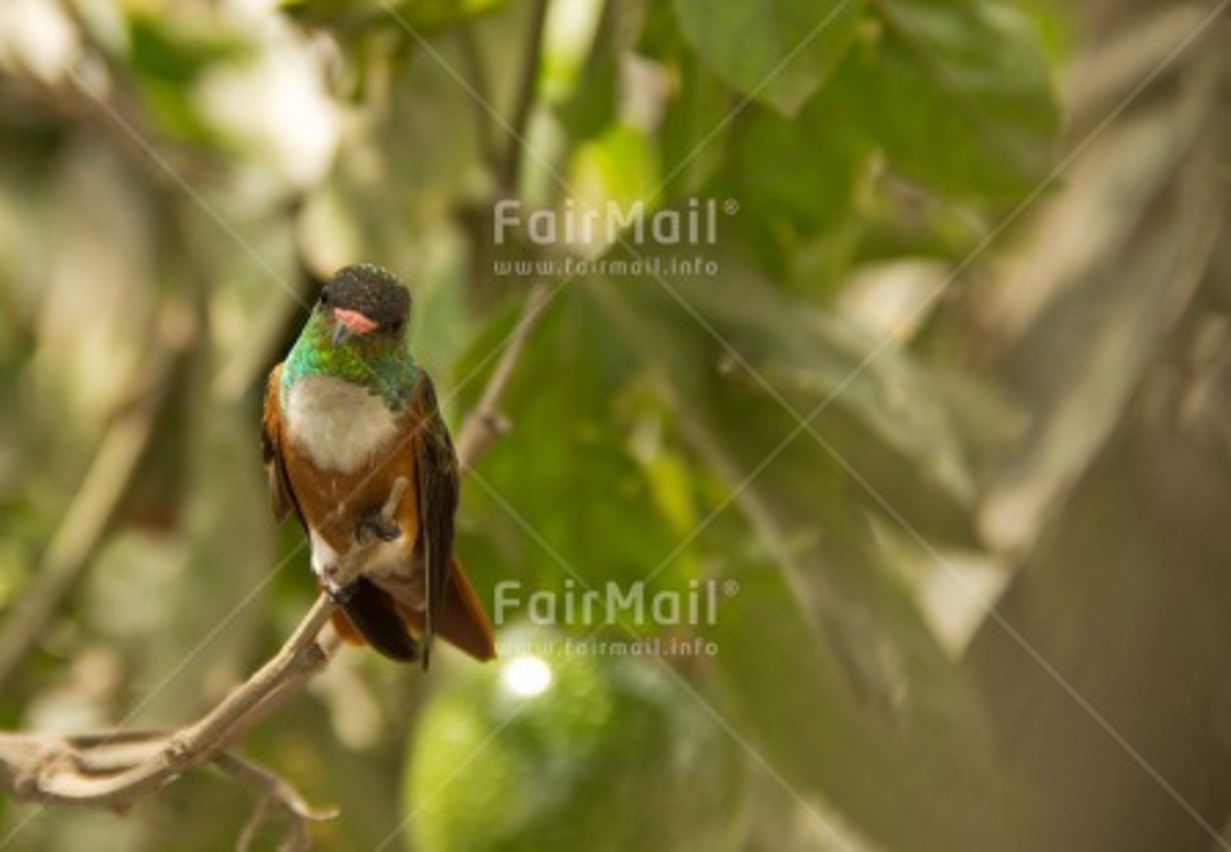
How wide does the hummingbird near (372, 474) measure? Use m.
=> about 0.038 m
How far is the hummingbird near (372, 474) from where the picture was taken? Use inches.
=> about 24.6 in
